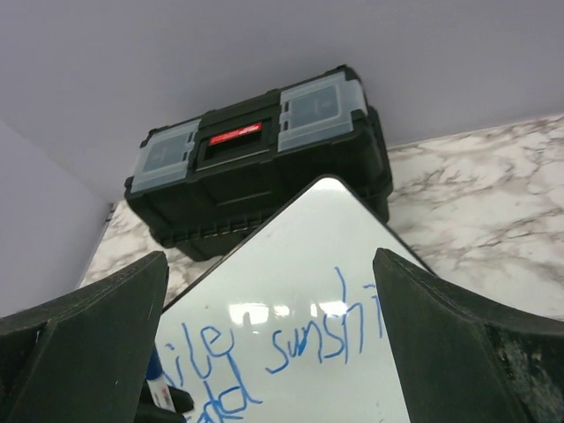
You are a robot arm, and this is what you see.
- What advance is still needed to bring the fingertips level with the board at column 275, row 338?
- approx. 7.0cm
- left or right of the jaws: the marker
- left
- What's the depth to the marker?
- approx. 21.5cm
